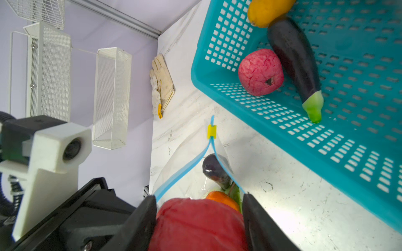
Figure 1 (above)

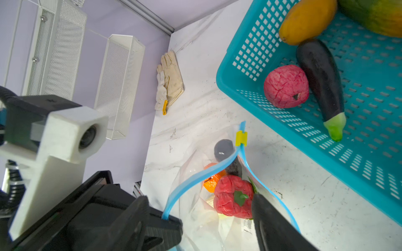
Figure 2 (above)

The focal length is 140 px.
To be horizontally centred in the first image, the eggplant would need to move left.
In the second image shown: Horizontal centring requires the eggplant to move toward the left.
